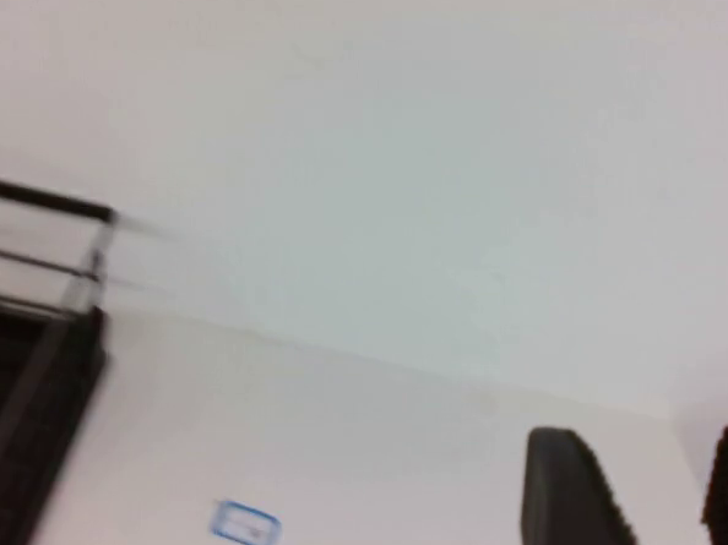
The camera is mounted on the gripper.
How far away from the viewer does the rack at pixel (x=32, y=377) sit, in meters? 0.419 m
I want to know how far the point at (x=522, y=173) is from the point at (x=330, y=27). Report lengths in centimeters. 14.4 cm
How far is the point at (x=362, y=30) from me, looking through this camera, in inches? 15.0 in
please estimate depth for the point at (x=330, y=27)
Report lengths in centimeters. 37.9 cm
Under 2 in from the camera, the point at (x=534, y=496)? no
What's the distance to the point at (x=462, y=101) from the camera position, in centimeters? 40.8 cm
